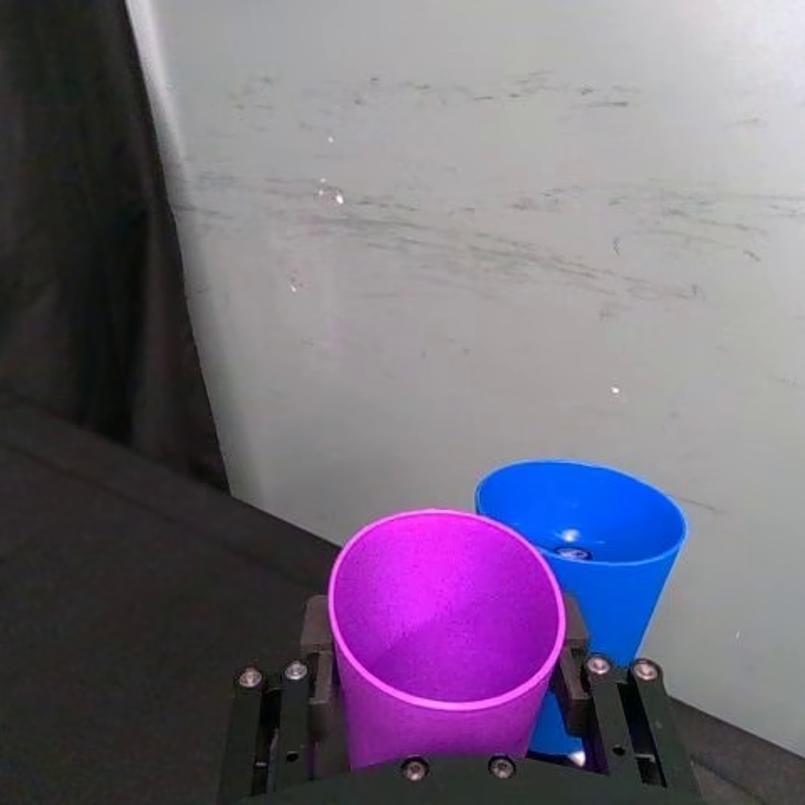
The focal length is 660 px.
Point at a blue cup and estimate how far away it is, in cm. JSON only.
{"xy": [607, 532], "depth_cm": 22.1}
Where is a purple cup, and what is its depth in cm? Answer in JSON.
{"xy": [445, 602], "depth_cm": 16.4}
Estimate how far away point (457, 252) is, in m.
0.636
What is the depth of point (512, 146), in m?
0.562
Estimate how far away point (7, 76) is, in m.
0.665
